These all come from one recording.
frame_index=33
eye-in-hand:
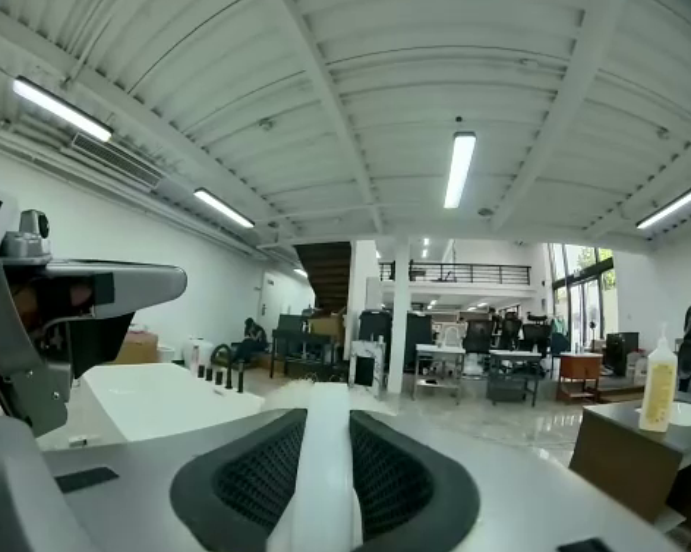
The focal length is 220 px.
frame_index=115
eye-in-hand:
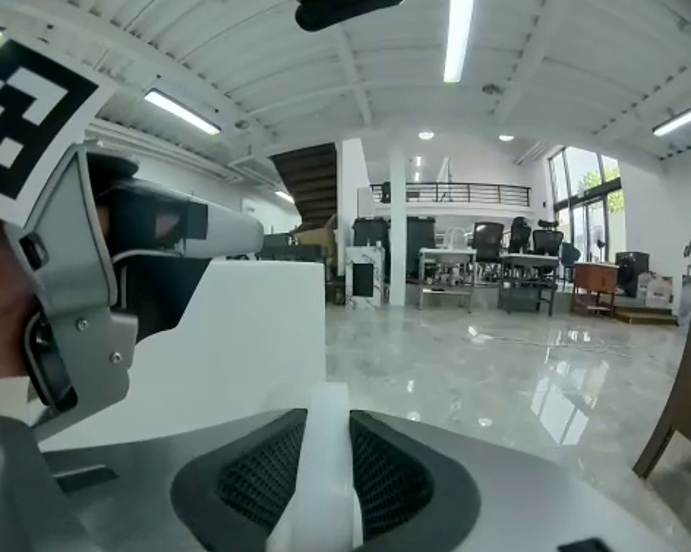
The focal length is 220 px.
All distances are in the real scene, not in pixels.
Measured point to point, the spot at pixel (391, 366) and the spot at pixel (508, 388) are 0.65 m apart.
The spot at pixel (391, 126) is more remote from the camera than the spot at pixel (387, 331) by 1.24 m.
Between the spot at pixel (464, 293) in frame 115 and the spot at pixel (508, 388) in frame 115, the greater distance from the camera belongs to the spot at pixel (464, 293) in frame 115.
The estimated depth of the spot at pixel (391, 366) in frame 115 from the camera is 1.24 m.
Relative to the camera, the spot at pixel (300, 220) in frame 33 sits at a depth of 4.26 m.
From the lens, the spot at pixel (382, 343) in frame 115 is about 1.63 m away.
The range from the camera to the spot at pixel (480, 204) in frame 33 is 3.13 m.
